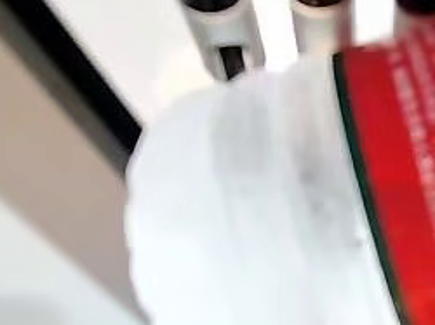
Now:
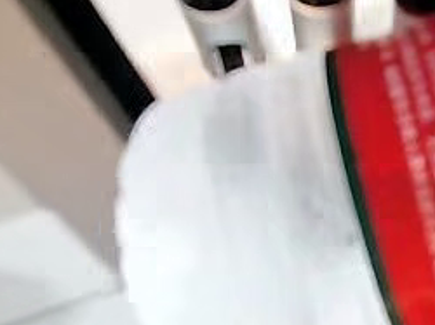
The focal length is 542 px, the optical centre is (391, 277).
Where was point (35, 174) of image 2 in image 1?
[65, 235]
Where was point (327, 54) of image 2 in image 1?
on the gripper
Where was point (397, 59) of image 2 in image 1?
moved
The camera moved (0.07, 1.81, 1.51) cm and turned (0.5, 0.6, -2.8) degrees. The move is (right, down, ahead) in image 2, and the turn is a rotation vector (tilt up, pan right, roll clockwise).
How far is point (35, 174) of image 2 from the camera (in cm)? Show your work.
Match in image 1: (65, 235)
Lens distortion: small
Without the rotation = (65, 235) rotated by (-0.5, -0.6, 2.8) degrees = (60, 223)
Disparity in y = 223 - 174 = 49 px
Pixels from centre = 223 - 277 = -54 px
Depth = (focal length · move down - pixels from centre · move ahead) / disparity = (542 · 1.81 - (-54) · 1.51) / 49 = (981.02 - (-81.54)) / 49 = 1062.56 / 49 = 21.7 cm
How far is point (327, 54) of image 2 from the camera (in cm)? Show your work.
Match in image 1: it moves with the camera, so can't triangulate
Depth ≈ 9.4 cm
